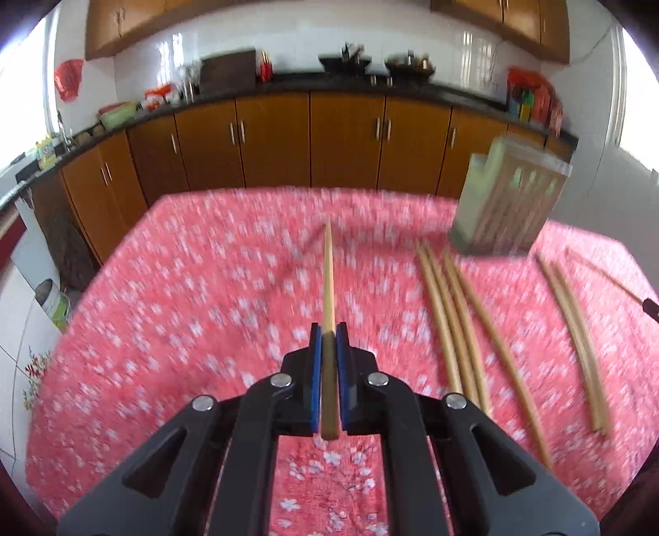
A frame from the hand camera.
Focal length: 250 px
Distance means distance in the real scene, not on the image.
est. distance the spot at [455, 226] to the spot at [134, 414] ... 38.6 cm
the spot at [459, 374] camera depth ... 16.8 cm
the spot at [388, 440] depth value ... 4.7 cm
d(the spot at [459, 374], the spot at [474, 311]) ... 7.2 cm
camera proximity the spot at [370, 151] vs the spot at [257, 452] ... The spot at [257, 452]
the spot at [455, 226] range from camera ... 28.7 cm
